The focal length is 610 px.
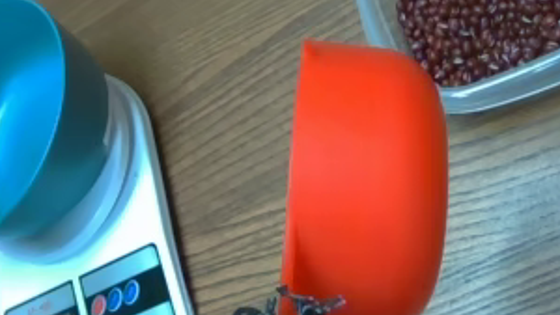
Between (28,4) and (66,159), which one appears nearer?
(66,159)

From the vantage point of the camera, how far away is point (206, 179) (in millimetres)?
416

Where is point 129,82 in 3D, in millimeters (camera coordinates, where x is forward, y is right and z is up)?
(473, -117, 59)

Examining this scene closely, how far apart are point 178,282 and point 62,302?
9.4cm

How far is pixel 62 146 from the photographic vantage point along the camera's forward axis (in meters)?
0.354

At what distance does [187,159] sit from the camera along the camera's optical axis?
0.427m

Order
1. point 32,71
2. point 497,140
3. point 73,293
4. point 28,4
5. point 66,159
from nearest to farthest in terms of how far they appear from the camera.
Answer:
1. point 497,140
2. point 66,159
3. point 28,4
4. point 73,293
5. point 32,71

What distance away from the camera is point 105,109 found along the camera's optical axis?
0.396 m

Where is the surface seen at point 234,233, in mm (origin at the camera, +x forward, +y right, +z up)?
(395, -29, -49)

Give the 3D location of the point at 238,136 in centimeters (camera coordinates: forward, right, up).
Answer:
(41.2, -2.8, 1.4)

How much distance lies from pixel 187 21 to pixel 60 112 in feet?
0.487

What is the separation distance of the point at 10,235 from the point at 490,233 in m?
0.281

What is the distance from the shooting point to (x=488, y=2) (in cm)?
30.8

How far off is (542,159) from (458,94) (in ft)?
0.260

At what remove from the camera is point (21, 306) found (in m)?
0.437

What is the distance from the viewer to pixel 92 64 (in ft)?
1.300

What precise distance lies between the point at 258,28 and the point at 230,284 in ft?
0.577

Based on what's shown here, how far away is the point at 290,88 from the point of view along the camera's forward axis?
401 millimetres

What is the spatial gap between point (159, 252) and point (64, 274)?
8.1 centimetres

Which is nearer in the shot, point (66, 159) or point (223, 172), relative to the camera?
point (66, 159)

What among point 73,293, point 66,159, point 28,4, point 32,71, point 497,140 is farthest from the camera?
point 32,71

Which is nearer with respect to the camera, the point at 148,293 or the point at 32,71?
the point at 148,293

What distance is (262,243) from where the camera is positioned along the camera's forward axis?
1.259 feet
